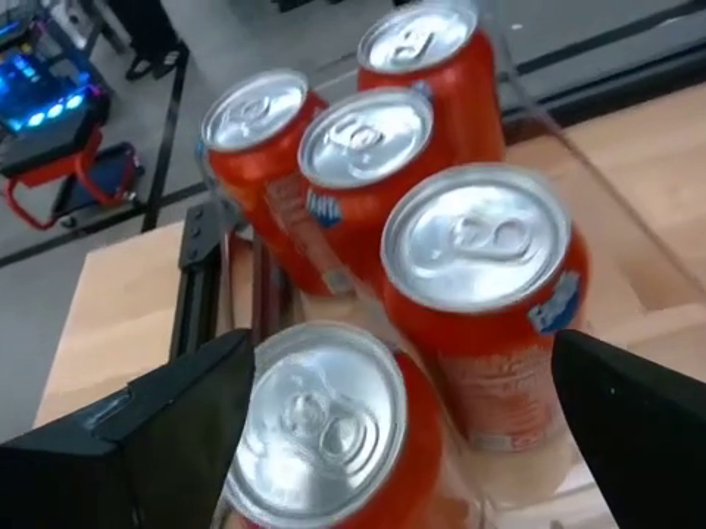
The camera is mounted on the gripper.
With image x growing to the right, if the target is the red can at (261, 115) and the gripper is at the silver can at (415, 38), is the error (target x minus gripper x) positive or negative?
negative
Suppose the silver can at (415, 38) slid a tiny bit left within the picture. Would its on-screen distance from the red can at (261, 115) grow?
no
